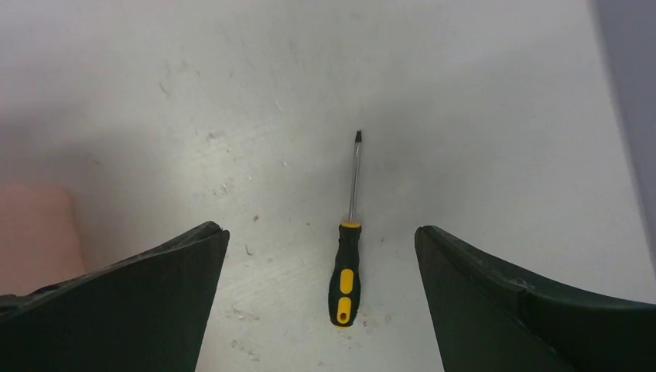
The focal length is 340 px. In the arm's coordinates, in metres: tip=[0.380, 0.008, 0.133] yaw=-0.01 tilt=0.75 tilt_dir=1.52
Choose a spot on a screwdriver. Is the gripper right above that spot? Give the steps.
Screwdriver: pixel (345, 280)
Where the gripper would land: (314, 188)
Offset right in the picture ≈ 0.024 m
Offset up in the picture ≈ -0.070 m
Picture right, in the arm's axes = (cos(yaw), sin(yaw)) = (cos(-0.01), sin(-0.01)) = (1.000, -0.010)
Picture up, in the arm's axes = (-sin(yaw), cos(yaw)) = (0.010, 1.000)
Move = offset right · picture right + offset up · picture up = 0.024 · (1.000, -0.010) + (-0.070) · (0.010, 1.000) = (0.023, -0.070) m
New position = tip + move = (0.380, 0.008) + (0.023, -0.070) = (0.403, -0.062) m
Distance to move = √(0.023² + (-0.070)²) = 0.074 m
Lined up (within 0.02 m)? 0.074 ≥ 0.02, so no
